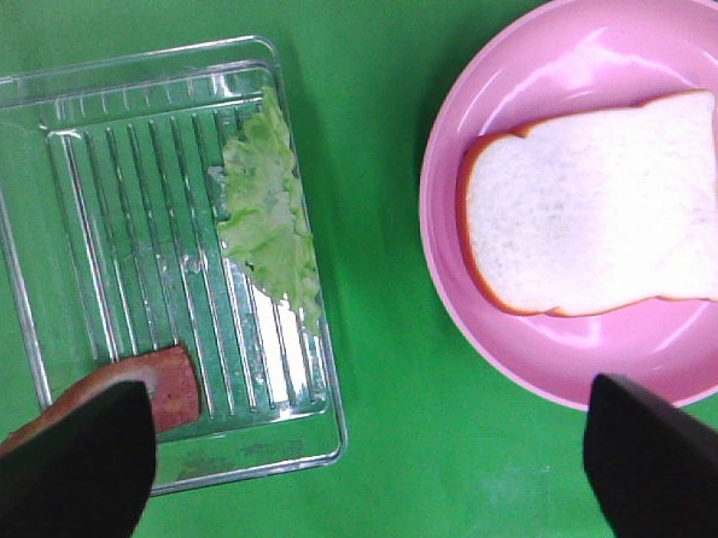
From the end effector fingertips to the bread seen at column 590, row 210 it is 0.215 metres.
In the pointing direction, the distance still to close between the jaws and the plate seen at column 577, row 54 is 0.222 metres.
To bring the tool in line with the plate seen at column 577, row 54, nudge it right.
